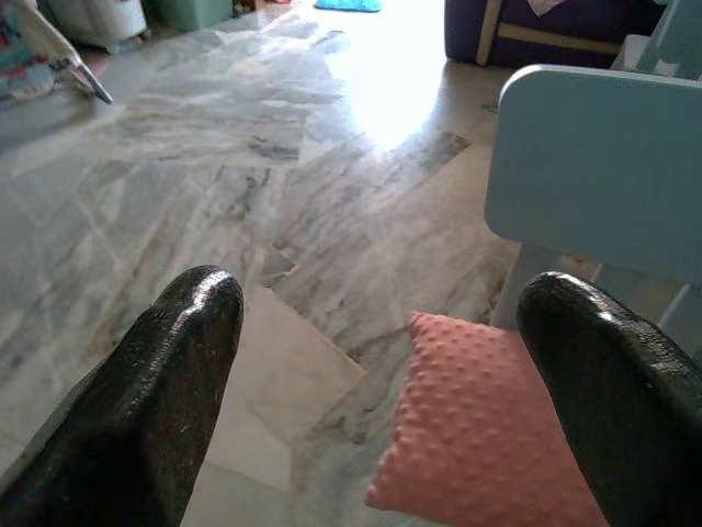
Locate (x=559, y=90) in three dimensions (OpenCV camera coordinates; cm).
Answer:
(19.2, -16.1, 41.7)

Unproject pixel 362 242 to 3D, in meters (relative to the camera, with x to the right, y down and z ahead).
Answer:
(0.018, -0.050, 1.150)

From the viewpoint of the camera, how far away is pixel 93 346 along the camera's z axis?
0.931 m

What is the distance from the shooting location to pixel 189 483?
0.251 feet

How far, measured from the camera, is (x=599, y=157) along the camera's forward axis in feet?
1.430

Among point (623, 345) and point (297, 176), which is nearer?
point (623, 345)

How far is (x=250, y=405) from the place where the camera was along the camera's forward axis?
0.860 m

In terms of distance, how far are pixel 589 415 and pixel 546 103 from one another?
0.415 meters

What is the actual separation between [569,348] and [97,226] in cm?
130.7

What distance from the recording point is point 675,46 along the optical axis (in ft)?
2.793

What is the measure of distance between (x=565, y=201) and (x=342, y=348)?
0.590 meters

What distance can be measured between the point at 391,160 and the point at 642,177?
996 mm

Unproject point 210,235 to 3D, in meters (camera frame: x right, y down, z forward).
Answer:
(-0.378, -0.067, 1.153)

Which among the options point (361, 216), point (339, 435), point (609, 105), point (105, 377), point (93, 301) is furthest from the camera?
point (361, 216)

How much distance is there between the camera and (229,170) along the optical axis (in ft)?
4.386

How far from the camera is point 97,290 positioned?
102.7 centimetres

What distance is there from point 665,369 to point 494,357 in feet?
1.545

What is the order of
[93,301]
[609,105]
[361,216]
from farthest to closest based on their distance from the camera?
1. [361,216]
2. [93,301]
3. [609,105]

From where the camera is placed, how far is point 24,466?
2.15 inches

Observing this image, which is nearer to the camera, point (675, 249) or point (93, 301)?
point (675, 249)

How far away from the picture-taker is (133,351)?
0.067m

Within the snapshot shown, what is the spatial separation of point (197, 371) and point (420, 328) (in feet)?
1.672
